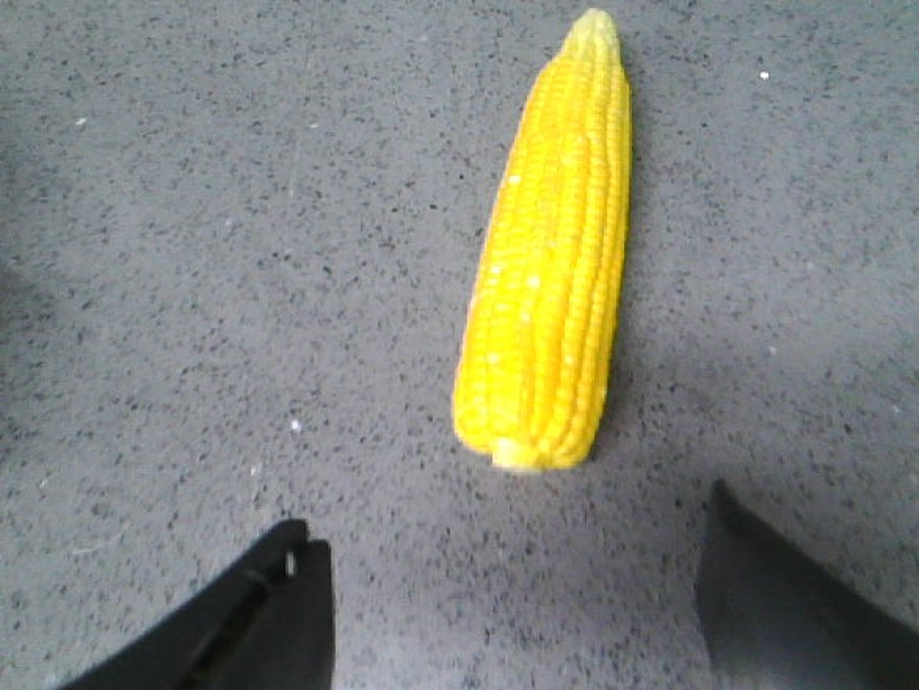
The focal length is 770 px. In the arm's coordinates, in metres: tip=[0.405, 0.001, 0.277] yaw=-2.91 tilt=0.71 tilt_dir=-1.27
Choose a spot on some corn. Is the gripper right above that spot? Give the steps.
Corn: at (541, 317)
Where the gripper would land: (547, 608)
Gap right in the image ≈ 0.004 m
Gap up in the image ≈ 0.090 m
Image right, in the arm's axes = (cos(yaw), sin(yaw)) = (cos(-2.91), sin(-2.91)) = (-0.973, -0.230)
Image up, in the arm's axes = (-sin(yaw), cos(yaw)) = (0.230, -0.973)
Move = gap right × image right + gap up × image up = 0.004 × (-0.973, -0.230) + 0.090 × (0.230, -0.973) = (0.017, -0.088) m
Goal = tip + move = (0.405, 0.001) + (0.017, -0.088) = (0.422, -0.087) m
Distance to move = √(0.017² + (-0.088)²) = 0.090 m
Lined up (within 0.02 m)? 0.090 ≥ 0.02, so no
